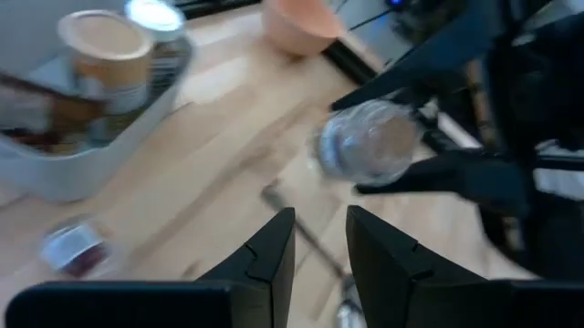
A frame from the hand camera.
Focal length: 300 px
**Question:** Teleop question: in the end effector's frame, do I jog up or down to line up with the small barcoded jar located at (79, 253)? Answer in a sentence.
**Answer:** Move the gripper down.

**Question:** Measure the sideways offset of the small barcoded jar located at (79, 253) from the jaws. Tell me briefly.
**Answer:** Best guess: 0.159m left.

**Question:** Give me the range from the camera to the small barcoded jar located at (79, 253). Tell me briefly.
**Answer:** Roughly 0.202m from the viewpoint.

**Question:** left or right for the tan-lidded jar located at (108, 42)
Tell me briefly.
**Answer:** Should be left.

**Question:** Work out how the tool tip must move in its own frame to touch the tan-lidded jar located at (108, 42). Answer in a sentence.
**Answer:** Move the gripper 0.149m left, 0.068m up and 0.139m forward.

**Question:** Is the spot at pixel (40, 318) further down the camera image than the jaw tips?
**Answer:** Yes.

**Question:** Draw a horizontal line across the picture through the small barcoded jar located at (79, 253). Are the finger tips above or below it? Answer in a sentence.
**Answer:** In the picture, the finger tips are above the small barcoded jar located at (79, 253).

